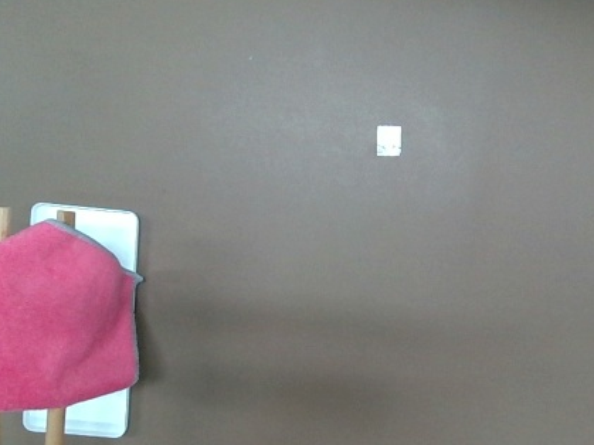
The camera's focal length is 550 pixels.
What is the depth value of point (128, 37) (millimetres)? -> ~569 millimetres
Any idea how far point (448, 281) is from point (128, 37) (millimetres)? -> ~406 millimetres
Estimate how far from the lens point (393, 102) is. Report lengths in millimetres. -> ~560 millimetres
